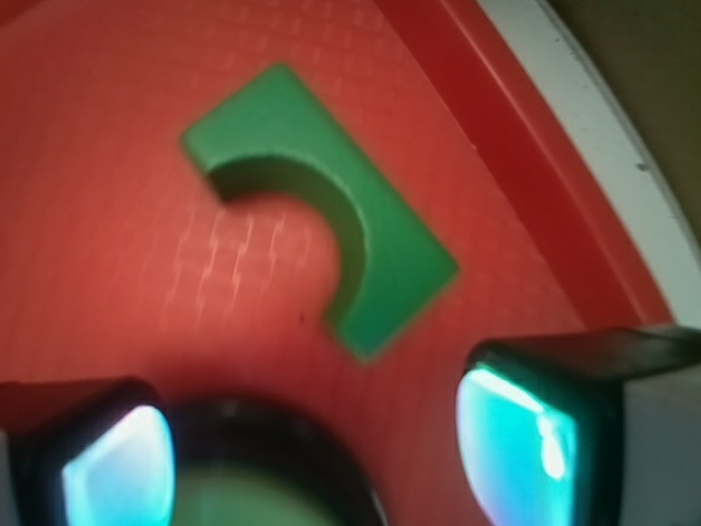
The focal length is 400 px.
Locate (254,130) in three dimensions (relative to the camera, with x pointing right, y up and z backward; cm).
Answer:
(-1.9, 2.7, -7.7)

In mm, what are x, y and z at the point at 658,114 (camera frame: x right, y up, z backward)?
(99, 48, -124)

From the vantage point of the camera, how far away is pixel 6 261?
0.308ft

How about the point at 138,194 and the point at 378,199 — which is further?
the point at 138,194

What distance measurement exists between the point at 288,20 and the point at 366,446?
0.123 meters

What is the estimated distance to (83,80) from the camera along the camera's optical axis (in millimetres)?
100

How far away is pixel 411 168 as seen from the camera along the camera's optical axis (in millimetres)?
115

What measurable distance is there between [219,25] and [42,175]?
0.065m

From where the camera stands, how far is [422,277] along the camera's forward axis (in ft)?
0.261

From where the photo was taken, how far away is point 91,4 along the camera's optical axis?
0.334ft

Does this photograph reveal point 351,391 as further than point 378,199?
Yes

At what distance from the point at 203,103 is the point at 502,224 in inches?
3.66

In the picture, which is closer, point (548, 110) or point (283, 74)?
point (283, 74)

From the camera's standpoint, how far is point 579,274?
11.5cm

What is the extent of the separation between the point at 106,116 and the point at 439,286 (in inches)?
3.87

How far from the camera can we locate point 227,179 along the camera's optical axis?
0.087m

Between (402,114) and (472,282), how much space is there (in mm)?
53

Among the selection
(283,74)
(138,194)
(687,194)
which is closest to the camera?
(283,74)

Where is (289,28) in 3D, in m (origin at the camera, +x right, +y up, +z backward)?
(-0.018, 0.069, -0.112)

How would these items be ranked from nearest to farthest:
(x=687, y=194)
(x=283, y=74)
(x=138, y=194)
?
(x=283, y=74), (x=138, y=194), (x=687, y=194)

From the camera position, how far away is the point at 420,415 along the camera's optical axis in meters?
0.111

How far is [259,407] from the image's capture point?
102 millimetres

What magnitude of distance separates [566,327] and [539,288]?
1.5 centimetres
